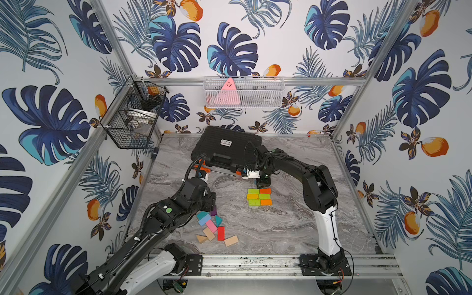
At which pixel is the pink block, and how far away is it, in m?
(211, 225), 0.857 m
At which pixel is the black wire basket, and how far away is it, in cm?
(131, 121), 84.7 cm
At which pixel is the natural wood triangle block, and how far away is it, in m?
(201, 238), 0.811 m
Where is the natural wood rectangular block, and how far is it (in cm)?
(228, 241), 81.5 cm
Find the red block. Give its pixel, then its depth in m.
(221, 229), 0.848 m
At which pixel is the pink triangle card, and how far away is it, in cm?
(228, 92), 94.0 cm
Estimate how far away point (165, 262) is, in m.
0.611
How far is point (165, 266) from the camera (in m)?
0.602
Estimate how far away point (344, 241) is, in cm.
82.4
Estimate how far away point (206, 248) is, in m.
0.809
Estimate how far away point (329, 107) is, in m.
1.100
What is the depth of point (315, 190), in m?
0.567
